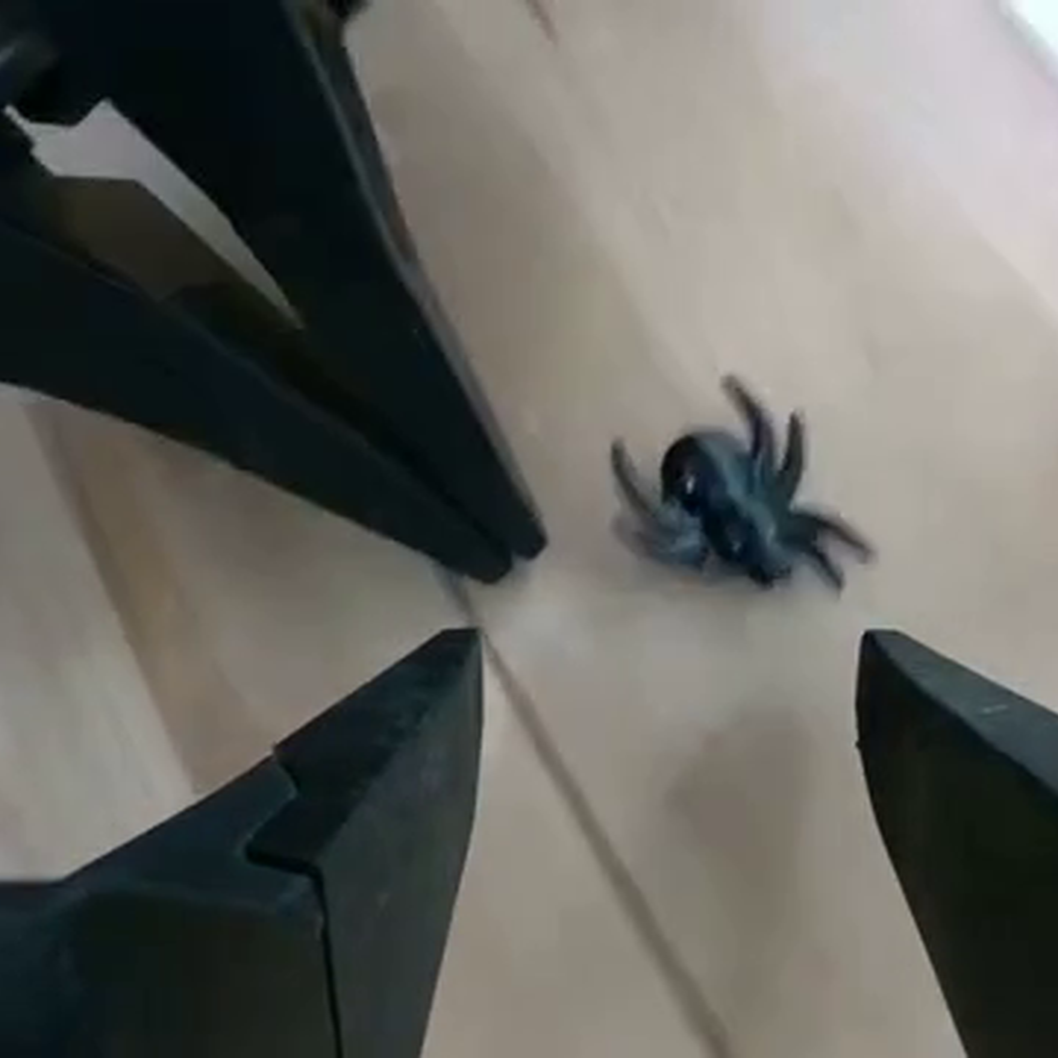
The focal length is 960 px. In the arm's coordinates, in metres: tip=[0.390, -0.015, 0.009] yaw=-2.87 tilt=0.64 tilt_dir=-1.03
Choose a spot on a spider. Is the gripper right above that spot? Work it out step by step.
Spider: at (730, 506)
Where the gripper would land: (698, 697)
Offset right in the image: about 0.006 m
Offset up in the image: about 0.024 m
Image right, in the arm's axes = (cos(yaw), sin(yaw)) = (cos(-2.87), sin(-2.87)) = (-0.963, -0.268)
Image up, in the arm's axes = (-sin(yaw), cos(yaw)) = (0.268, -0.963)
Move = offset right * image right + offset up * image up = 0.006 * (-0.963, -0.268) + 0.024 * (0.268, -0.963) = (0.001, -0.025) m
Goal = tip + move = (0.390, -0.015) + (0.001, -0.025) = (0.391, -0.040) m
Length of the move = sqrt(0.001^2 + (-0.025)^2) = 0.025 m
Lined up (within 0.02 m)? 0.025 >= 0.02, so no
